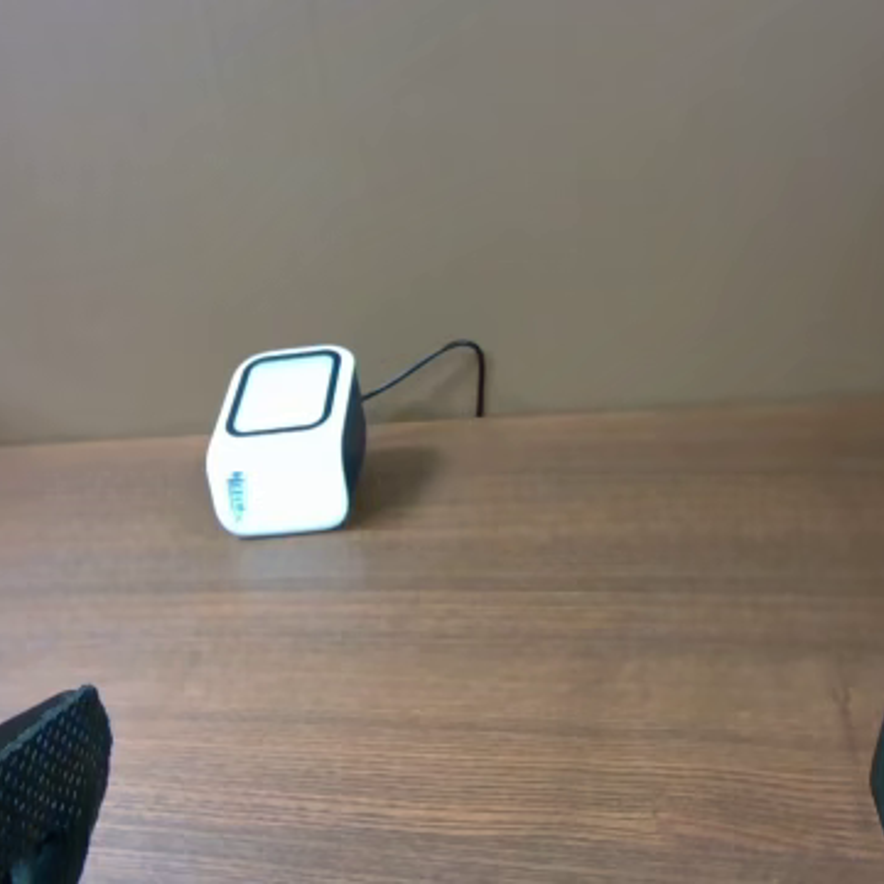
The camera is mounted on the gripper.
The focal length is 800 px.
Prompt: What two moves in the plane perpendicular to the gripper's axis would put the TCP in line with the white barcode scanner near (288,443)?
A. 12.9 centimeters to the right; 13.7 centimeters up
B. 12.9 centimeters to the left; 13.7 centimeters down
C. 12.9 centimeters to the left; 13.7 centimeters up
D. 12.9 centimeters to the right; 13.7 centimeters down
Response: B. 12.9 centimeters to the left; 13.7 centimeters down

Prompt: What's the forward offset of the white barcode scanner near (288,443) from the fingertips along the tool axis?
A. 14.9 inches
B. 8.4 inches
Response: A. 14.9 inches

